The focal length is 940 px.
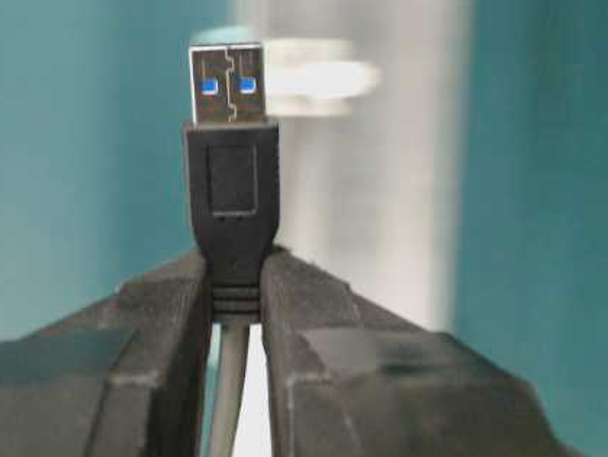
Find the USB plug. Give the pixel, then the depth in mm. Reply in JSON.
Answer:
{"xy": [231, 167], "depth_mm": 141}

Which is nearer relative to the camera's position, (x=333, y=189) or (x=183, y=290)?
(x=183, y=290)

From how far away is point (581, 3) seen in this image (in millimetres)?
304

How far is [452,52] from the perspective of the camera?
29.9 cm

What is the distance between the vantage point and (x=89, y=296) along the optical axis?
0.959 feet

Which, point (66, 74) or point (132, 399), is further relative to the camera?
point (66, 74)

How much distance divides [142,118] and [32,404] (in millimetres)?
205

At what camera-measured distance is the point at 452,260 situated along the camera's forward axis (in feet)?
1.034

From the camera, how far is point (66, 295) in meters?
0.291

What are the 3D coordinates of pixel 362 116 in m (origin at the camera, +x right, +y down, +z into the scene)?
(0.017, -0.032, 0.272)

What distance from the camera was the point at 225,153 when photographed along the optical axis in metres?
0.140

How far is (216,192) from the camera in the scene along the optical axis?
142mm

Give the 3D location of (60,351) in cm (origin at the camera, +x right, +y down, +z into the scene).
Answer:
(-2.6, 1.3, 10.0)

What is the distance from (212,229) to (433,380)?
0.059m

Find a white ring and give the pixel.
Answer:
(288, 76)

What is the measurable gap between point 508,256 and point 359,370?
0.764 ft

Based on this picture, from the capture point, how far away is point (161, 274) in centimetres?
13.3

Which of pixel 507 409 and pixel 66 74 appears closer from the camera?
pixel 507 409

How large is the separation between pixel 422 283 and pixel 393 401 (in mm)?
229
